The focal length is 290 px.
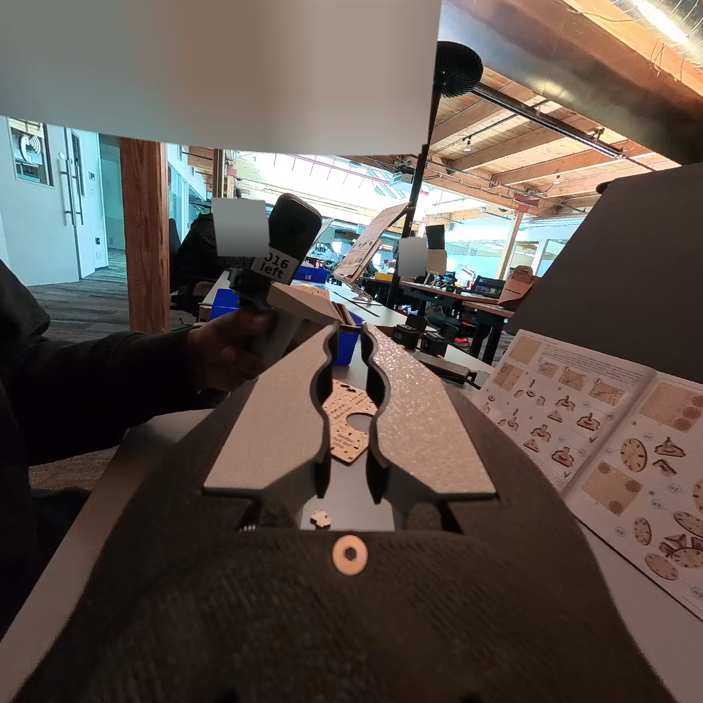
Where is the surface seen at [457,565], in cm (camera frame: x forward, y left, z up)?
(4.9, -1.7, -3.5)

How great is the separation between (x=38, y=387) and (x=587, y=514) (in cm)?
54.9

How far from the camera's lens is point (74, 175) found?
13.056 ft

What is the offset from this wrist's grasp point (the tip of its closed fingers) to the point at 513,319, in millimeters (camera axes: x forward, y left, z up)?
(337, -269, 39)

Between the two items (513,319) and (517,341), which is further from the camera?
(513,319)

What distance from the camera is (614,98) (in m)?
2.516

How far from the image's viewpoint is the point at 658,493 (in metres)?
0.264

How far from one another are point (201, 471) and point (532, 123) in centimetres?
634.8

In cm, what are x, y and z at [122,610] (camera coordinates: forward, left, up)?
(4.7, 3.6, -4.1)

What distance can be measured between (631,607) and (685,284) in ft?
1.063

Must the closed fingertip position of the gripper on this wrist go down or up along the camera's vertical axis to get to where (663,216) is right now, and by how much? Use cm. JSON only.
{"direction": "up", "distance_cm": 15.8}

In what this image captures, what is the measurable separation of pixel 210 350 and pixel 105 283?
5200 mm

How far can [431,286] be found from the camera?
3.119 meters

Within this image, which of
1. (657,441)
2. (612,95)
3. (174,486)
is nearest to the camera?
(174,486)

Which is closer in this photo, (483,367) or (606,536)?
(606,536)

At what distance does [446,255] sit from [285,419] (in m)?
3.037

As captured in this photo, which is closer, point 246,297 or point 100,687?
point 100,687

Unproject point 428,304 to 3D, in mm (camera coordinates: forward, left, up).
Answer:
(3855, -1012, 620)

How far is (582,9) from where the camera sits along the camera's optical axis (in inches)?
80.85

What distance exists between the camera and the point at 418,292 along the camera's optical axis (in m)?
3.234

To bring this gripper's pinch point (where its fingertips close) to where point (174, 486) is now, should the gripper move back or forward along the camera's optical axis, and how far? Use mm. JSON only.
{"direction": "back", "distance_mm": 88}

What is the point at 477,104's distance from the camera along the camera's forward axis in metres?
4.351

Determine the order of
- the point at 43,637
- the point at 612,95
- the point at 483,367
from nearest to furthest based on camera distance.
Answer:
the point at 43,637, the point at 483,367, the point at 612,95

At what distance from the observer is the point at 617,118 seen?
2609 mm

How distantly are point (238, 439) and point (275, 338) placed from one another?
13.8 cm

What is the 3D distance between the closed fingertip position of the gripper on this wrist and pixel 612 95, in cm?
387.3

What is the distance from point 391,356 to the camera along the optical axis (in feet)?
0.351
